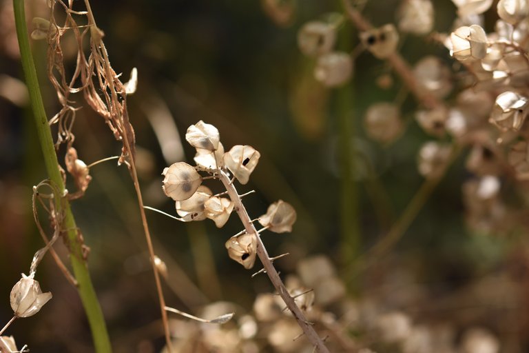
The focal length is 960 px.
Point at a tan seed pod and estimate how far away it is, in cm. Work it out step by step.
Position in the image: (180, 181)
Endpoints: (164, 192), (195, 170)
Size in the image = √((195 - 164)² + (192 - 170)²) = 38 px
Real size ≈ 1.0 cm
Distance = focal length × real size / size in the image = 960 × 1.0 / 38 = 25.3 cm
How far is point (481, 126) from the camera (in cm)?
33.7
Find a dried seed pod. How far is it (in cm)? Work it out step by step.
Position in the image: (77, 169)
Endpoints: (68, 148), (85, 190)
Size in the image = √((85 - 68)² + (190 - 148)²) = 45 px
Real size ≈ 1.3 cm
Distance = focal length × real size / size in the image = 960 × 1.3 / 45 = 27.7 cm
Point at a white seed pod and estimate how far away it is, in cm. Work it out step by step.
Position in the image: (27, 297)
Endpoints: (21, 316), (32, 276)
Size in the image = √((32 - 21)² + (316 - 276)²) = 41 px
Real size ≈ 1.1 cm
Distance = focal length × real size / size in the image = 960 × 1.1 / 41 = 25.8 cm
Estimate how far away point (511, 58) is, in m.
0.279
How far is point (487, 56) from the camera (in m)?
0.273
